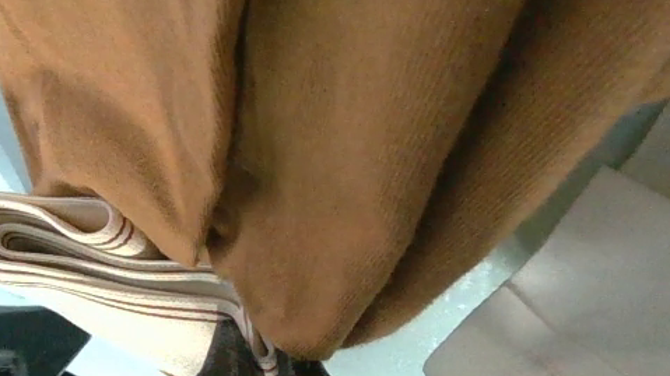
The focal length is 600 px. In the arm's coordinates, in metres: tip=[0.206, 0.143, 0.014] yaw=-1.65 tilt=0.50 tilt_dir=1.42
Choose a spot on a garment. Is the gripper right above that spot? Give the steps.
Garment: at (325, 92)
Spot straight below the gripper: (281, 311)
Error right in the picture ≈ 0.016 m
Error up in the picture ≈ 0.078 m
Picture right, in the arm's axes = (cos(yaw), sin(yaw)) = (cos(-1.65), sin(-1.65)) = (-0.079, -0.997)
Picture up, in the arm's axes = (-sin(yaw), cos(yaw)) = (0.997, -0.079)
Move = error right × picture right + error up × picture up = 0.016 × (-0.079, -0.997) + 0.078 × (0.997, -0.079) = (0.077, -0.022) m
New position = tip + move = (0.206, 0.143) + (0.077, -0.022) = (0.283, 0.121) m
Length of the move = √(0.077² + (-0.022)²) = 0.080 m
Lined up (within 0.02 m)? 0.080 ≥ 0.02, so no
